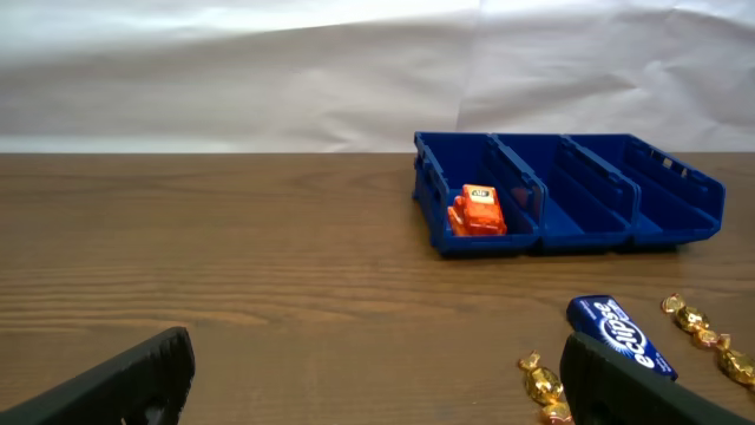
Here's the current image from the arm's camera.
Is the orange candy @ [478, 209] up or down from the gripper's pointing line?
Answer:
Shift down.
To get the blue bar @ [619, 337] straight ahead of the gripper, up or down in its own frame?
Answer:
It's down in the gripper's frame.
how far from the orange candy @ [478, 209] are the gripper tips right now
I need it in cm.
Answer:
I'd put it at 32.3 cm.
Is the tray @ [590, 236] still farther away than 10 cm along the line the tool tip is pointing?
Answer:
Yes.
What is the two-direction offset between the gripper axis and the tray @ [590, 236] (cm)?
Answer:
It's 20.8 cm to the right and 12.0 cm down in the gripper's frame.
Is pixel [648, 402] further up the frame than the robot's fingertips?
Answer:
No.
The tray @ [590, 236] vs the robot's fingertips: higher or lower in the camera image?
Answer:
In the camera image, the tray @ [590, 236] appears higher than the robot's fingertips.
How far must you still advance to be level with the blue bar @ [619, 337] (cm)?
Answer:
15.4 cm ahead.
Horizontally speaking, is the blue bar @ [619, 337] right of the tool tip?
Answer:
Yes.
